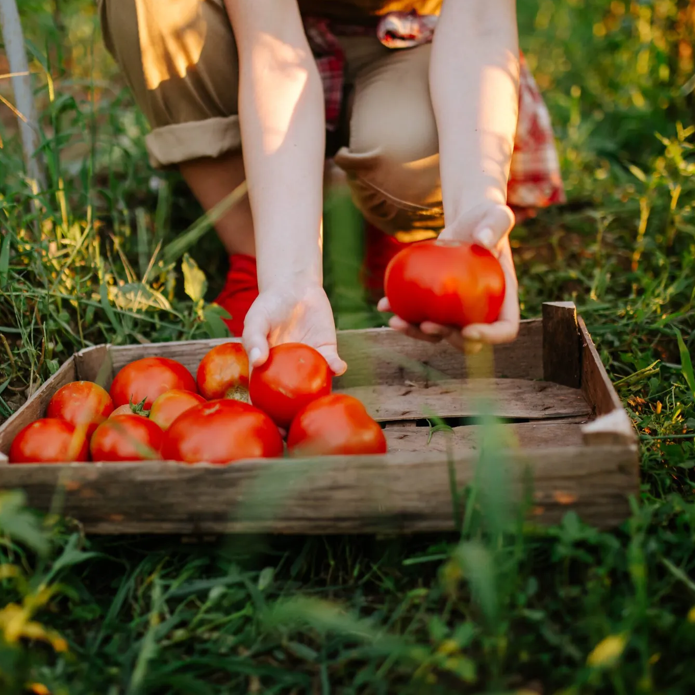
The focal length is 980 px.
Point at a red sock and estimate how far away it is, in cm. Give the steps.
Position in the image: (238, 292)
Endpoints: (233, 335), (244, 255)
Apparent size = √((244 − 233)² + (335 − 255)²) = 81 px
Physical size ≈ 8.9 cm
Depth = focal length × physical size / apparent size = 980 × 8.9 / 81 = 107.7 cm
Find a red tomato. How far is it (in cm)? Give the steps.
Position in the image: (222, 434)
Endpoints: (164, 437), (278, 432)
Apparent size = √((278 − 164)² + (437 − 432)²) = 114 px
Physical size ≈ 8.6 cm
Depth = focal length × physical size / apparent size = 980 × 8.6 / 114 = 73.9 cm
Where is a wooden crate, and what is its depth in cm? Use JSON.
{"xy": [387, 485], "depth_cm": 68.4}
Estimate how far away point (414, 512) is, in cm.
68.7
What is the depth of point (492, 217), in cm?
78.8
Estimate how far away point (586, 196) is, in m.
1.388
